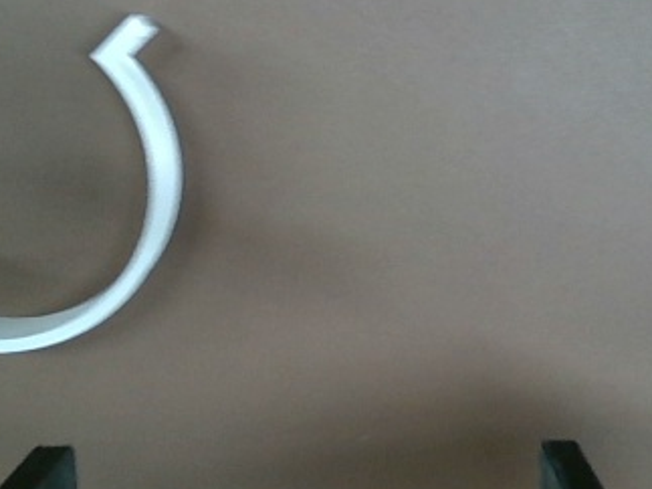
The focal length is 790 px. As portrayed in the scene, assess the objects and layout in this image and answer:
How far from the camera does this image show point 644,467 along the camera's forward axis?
0.414 metres

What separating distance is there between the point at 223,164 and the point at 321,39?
0.074 meters

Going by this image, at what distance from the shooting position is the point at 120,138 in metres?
0.362

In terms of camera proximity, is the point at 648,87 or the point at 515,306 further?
the point at 515,306

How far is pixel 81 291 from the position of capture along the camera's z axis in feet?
1.252

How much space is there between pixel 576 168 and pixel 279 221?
0.144m

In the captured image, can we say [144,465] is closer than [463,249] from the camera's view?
No

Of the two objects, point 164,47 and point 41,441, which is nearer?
point 164,47

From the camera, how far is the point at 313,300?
0.385 m

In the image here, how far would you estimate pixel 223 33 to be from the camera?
1.147ft

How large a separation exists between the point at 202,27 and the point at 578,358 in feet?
0.803

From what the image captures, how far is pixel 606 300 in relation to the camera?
1.274 ft

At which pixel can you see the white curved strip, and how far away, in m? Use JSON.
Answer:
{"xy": [89, 312], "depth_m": 0.367}

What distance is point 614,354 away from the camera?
0.396 m

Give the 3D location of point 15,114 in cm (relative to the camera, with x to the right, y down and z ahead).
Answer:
(-14.2, -6.0, 35.8)

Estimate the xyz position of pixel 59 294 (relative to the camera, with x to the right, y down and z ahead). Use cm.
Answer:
(-12.6, 2.3, 38.2)

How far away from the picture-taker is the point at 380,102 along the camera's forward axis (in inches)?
14.15

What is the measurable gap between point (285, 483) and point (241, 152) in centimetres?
17.1
